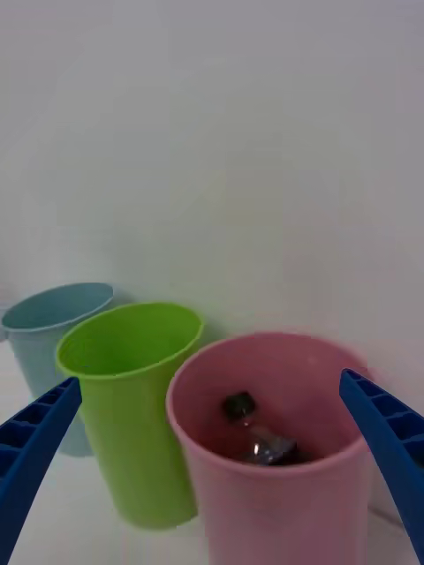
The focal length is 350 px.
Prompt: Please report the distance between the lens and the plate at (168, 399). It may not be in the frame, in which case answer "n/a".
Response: n/a

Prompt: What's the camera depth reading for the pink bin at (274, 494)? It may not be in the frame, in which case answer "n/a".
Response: About 212 mm

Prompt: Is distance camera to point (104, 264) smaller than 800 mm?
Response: Yes

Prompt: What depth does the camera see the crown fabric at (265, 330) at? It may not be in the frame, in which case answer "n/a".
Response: n/a

